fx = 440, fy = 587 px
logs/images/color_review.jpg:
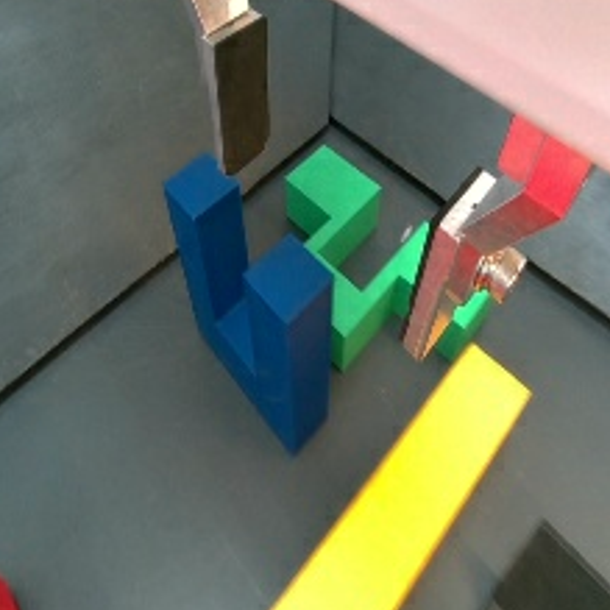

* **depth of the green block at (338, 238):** 318mm.
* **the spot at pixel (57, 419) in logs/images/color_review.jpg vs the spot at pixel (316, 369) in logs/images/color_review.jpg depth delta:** 49mm.
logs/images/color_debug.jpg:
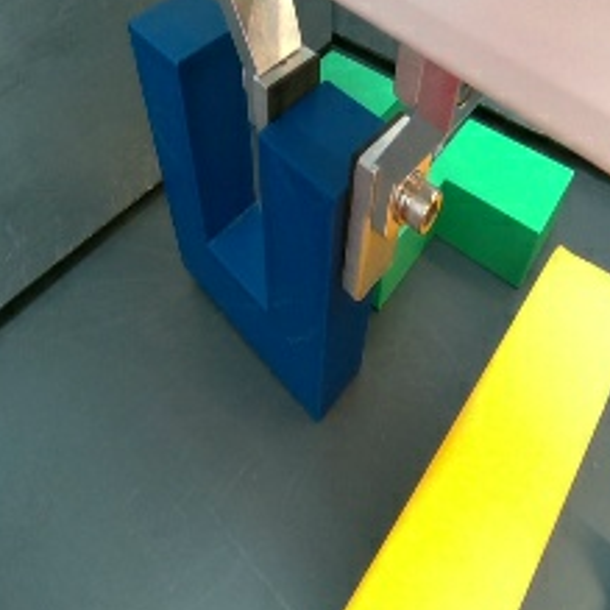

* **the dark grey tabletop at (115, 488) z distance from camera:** 181mm.
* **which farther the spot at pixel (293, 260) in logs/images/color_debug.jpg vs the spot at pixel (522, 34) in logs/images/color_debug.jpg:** The spot at pixel (293, 260) in logs/images/color_debug.jpg.
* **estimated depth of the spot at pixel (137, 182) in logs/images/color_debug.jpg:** 263mm.
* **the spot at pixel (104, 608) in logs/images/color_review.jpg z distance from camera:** 222mm.
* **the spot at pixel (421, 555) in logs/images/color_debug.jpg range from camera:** 130mm.
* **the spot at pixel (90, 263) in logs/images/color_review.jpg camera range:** 305mm.
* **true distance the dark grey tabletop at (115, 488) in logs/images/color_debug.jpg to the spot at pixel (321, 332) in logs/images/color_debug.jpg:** 102mm.
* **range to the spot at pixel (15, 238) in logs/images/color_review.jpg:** 281mm.
